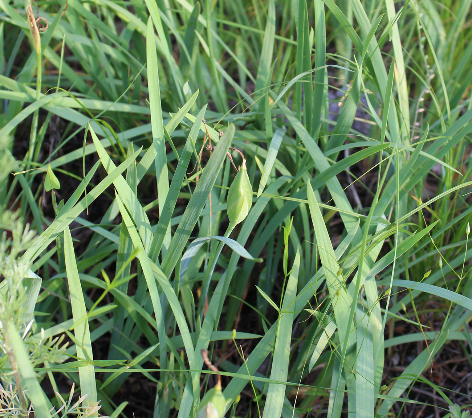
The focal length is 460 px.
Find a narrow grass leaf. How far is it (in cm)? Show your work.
Location: (78, 317)
Edge pixels: (66, 226), (92, 403)
Size in the image = sqrt((92 - 66)^2 + (403 - 226)^2) = 179 px
Real size: about 12.7 cm
Distance = focal length * real size / size in the image = 460 * 12.7 / 179 = 32.6 cm
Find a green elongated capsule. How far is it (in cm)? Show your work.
Location: (239, 197)
Edge pixels: (234, 227), (245, 160)
Size in the image = sqrt((245 - 234)^2 + (227 - 160)^2) = 68 px
Real size: about 4.6 cm
Distance = focal length * real size / size in the image = 460 * 4.6 / 68 = 31.1 cm
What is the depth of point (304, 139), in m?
0.411
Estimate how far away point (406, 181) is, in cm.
40.9
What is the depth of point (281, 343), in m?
0.339
